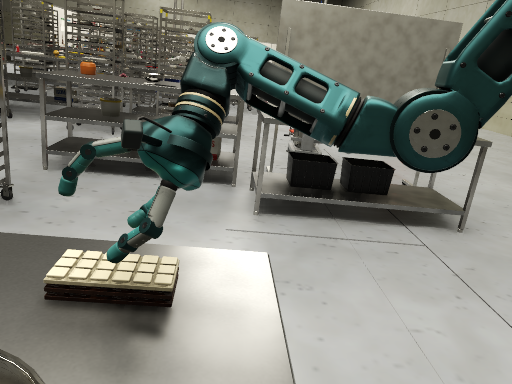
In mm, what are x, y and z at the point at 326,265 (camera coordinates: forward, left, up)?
(2564, -442, -460)

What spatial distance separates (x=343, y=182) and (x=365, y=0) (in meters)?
25.670

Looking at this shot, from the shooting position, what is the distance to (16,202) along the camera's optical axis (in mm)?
2946

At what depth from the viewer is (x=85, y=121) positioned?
3.631 metres

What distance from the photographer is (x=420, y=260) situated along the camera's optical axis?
110.23 inches

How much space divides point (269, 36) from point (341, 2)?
599.5cm

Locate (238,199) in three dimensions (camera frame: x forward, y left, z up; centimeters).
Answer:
(357.8, 15.3, -6.6)

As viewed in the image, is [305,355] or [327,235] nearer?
[305,355]

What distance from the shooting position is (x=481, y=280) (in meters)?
2.616

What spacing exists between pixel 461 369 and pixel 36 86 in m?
8.899

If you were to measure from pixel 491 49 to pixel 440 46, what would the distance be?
4184mm

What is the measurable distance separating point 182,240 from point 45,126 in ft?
6.262

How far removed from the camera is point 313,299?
2169mm

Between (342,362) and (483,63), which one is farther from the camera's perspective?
(342,362)

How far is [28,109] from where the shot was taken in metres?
6.636

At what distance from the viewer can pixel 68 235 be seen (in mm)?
2546

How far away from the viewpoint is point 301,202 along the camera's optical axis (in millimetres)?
3701

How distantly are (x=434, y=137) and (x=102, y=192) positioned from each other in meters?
3.250

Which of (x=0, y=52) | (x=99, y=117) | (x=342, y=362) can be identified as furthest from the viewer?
(x=99, y=117)

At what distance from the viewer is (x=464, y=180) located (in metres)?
5.358

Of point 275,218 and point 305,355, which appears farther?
point 275,218

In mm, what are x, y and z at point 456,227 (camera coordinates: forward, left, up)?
(3540, -1734, -307)

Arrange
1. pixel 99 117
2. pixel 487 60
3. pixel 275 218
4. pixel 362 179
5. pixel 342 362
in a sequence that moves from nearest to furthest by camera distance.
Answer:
1. pixel 487 60
2. pixel 342 362
3. pixel 275 218
4. pixel 362 179
5. pixel 99 117
